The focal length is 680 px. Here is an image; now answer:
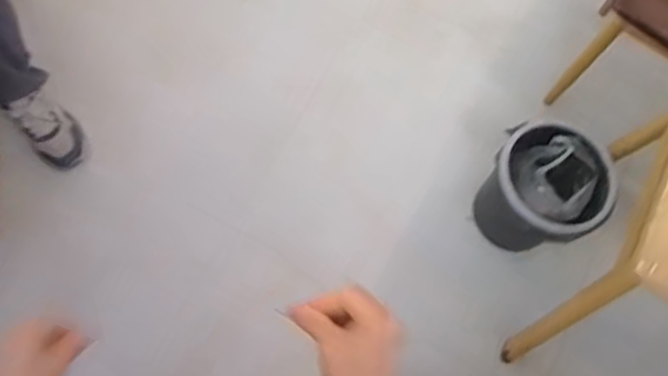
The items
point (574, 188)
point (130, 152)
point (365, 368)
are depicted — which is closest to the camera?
point (365, 368)

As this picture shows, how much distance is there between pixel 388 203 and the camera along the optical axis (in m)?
1.731

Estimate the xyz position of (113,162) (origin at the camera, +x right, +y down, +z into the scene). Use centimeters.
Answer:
(-52.8, -6.1, 162.3)

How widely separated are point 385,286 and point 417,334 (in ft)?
0.451

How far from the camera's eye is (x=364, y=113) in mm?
1782

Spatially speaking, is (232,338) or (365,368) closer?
(365,368)

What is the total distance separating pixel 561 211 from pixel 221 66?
3.153 ft

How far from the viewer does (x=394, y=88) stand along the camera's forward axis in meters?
1.806

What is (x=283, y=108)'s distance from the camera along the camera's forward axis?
1.785m

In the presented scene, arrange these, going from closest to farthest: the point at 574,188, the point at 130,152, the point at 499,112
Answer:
the point at 574,188 < the point at 130,152 < the point at 499,112

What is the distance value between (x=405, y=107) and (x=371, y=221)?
0.322 metres

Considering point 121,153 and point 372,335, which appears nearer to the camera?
point 372,335

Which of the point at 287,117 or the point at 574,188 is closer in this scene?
the point at 574,188

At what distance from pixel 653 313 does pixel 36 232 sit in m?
1.442

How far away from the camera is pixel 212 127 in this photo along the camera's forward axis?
174.3cm

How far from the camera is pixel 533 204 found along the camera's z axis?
1.438 m

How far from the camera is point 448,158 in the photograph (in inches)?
69.54

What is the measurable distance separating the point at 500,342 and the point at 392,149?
0.550 m

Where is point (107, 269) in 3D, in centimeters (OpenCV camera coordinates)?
(-53.0, 19.0, 158.4)

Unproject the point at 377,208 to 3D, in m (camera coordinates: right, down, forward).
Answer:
(0.110, 0.051, 1.725)

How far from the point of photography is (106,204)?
1.609 m

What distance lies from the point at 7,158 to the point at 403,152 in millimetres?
961

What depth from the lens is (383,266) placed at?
167.6 centimetres
